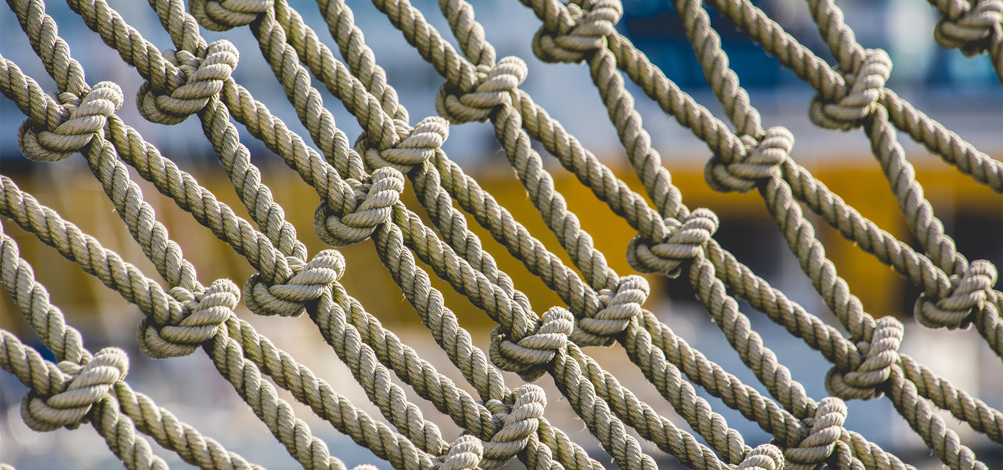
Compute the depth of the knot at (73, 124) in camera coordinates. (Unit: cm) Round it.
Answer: 58 cm.
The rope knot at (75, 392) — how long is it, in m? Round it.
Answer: 0.07 m.
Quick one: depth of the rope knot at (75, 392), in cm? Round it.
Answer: 55 cm.
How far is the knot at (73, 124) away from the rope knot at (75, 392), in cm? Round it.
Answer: 16 cm.
